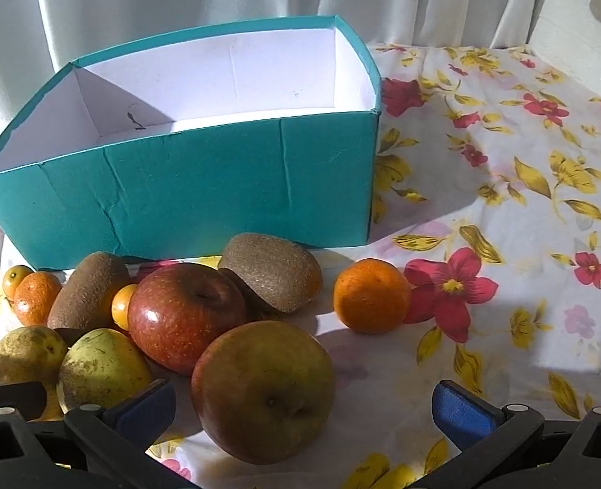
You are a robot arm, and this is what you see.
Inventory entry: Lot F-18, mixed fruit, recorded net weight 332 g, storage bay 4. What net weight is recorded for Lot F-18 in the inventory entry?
The recorded net weight for Lot F-18 is 332 g.
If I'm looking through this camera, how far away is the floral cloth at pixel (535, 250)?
26.8 cm
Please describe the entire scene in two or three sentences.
An open teal box with a white interior stands on a white cloth printed with pink and yellow flowers. In front of it lies an assortment of fruit, including a red apple, brown kiwifruit, small orange citrus fruits and yellow-green fruits. Pale curtains hang in the background, and two dark gripper fingers with blue pads are visible at the bottom of the view.
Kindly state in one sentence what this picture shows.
The picture shows a robotic gripper facing an assortment of fruit and an open teal box on a floral cloth.
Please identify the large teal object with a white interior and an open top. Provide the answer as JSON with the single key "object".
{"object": "box"}
